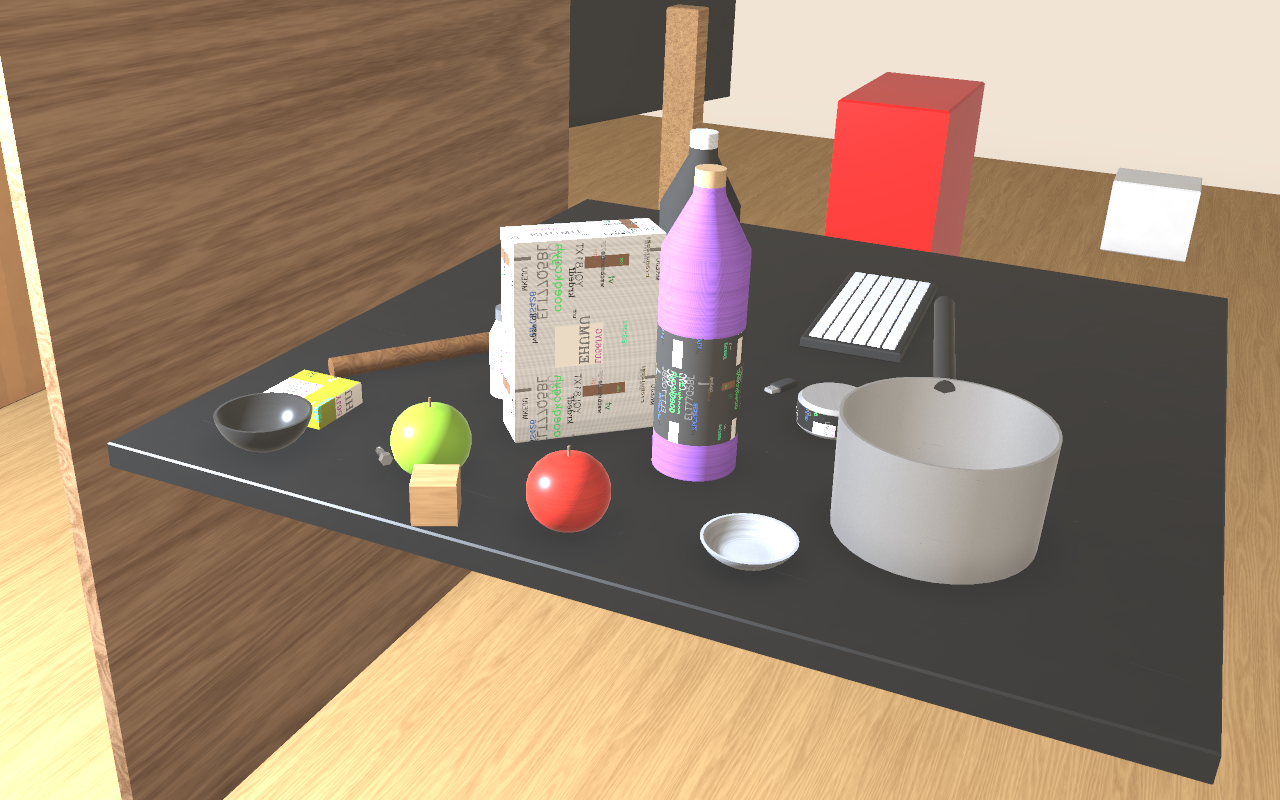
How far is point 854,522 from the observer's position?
1104mm

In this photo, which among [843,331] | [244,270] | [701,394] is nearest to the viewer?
[701,394]

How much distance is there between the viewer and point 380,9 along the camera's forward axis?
161.0 centimetres

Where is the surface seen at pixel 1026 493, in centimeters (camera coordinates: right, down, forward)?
(33.4, 8.1, 104.9)

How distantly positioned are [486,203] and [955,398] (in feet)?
3.266

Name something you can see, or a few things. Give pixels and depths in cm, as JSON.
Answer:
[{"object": "bowl", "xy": [749, 541], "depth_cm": 112.0}]

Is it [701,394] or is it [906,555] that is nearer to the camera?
[906,555]

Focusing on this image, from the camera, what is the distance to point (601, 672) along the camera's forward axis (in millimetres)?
1920

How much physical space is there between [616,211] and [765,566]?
1.183 meters

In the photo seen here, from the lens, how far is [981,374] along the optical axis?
151.4 centimetres

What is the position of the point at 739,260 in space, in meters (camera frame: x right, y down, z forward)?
(0.094, -0.132, 1.147)

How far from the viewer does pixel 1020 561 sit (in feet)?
3.570

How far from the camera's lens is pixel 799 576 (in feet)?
3.531

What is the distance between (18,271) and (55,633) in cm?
106.0

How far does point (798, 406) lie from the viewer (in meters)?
1.350

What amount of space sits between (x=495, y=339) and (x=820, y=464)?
390 millimetres

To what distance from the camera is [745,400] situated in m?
1.417
